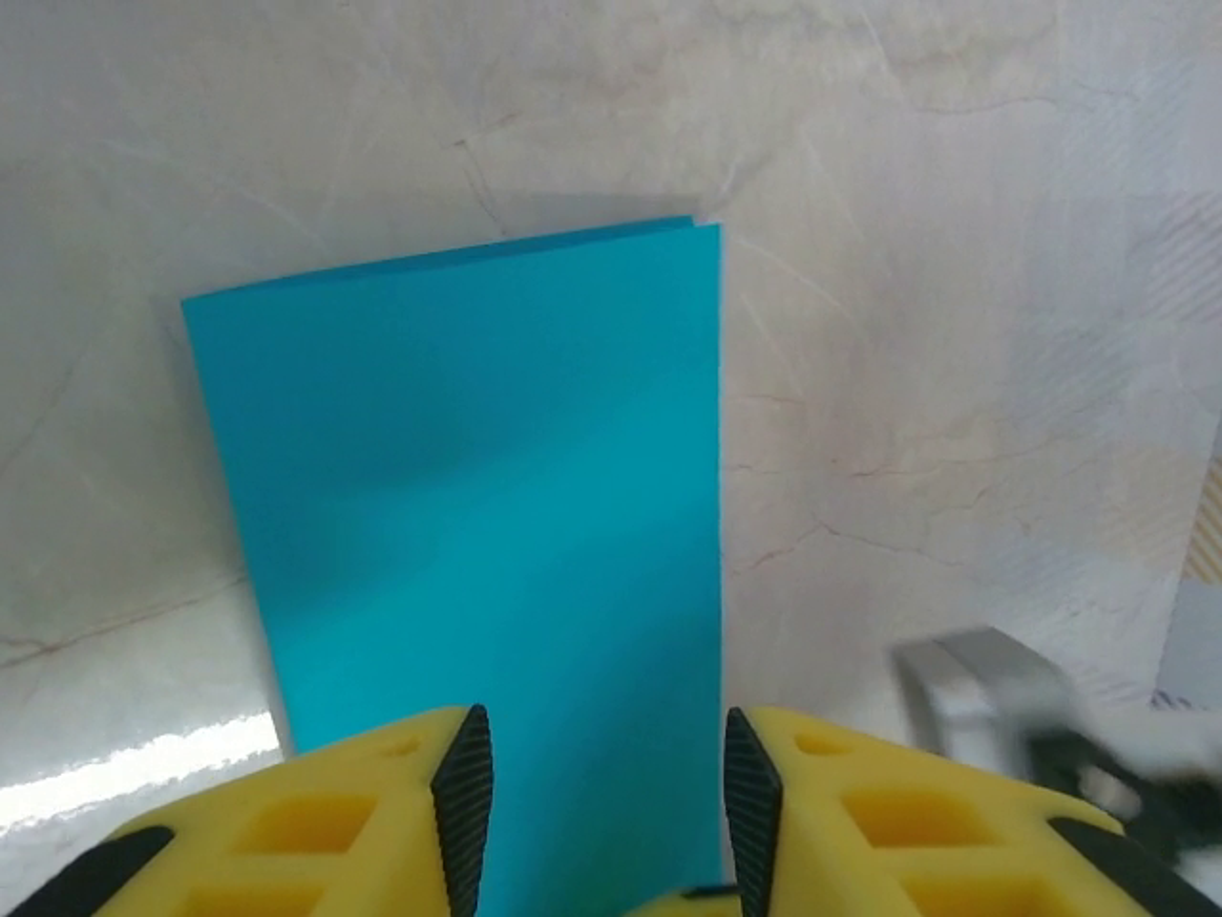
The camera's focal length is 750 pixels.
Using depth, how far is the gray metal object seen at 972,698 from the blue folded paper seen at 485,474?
3.7 in
